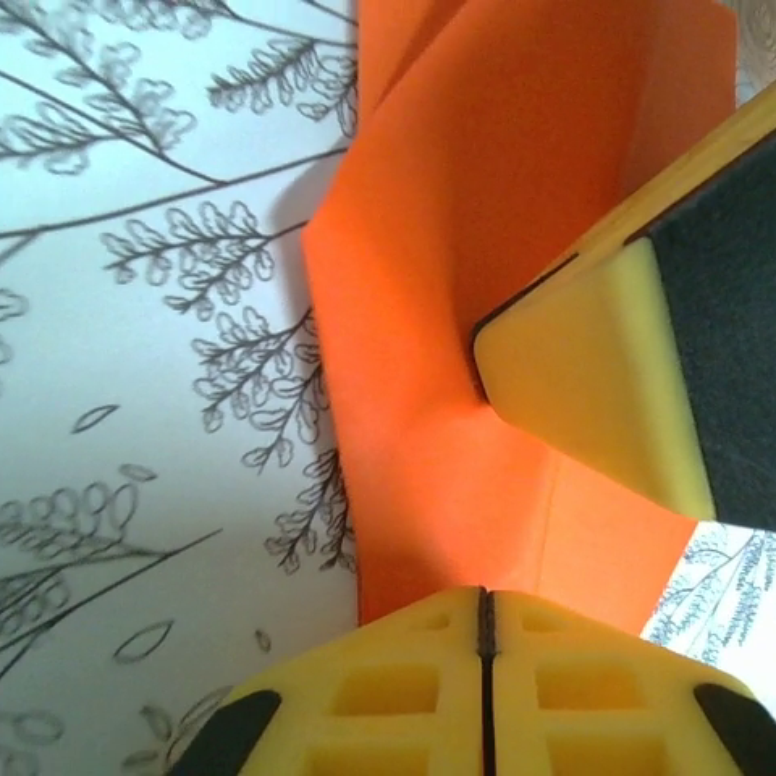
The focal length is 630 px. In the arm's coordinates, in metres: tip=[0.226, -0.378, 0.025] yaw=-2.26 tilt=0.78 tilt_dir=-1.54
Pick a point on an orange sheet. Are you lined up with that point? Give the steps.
Orange sheet: pixel (506, 112)
Spot straight below the gripper: (453, 605)
Offset right in the image ≈ 0.008 m
Offset up in the image ≈ 0.080 m
Image right, in the arm's axes = (cos(yaw), sin(yaw)) = (cos(-2.26), sin(-2.26)) = (-0.636, -0.772)
Image up, in the arm's axes = (-sin(yaw), cos(yaw)) = (0.772, -0.636)
Move = offset right × image right + offset up × image up = 0.008 × (-0.636, -0.772) + 0.080 × (0.772, -0.636) = (0.057, -0.057) m
New position = tip + move = (0.226, -0.378) + (0.057, -0.057) = (0.283, -0.435) m
Length of the move = √(0.057² + (-0.057)²) = 0.081 m
Lined up (within 0.02 m)? 0.081 ≥ 0.02, so no
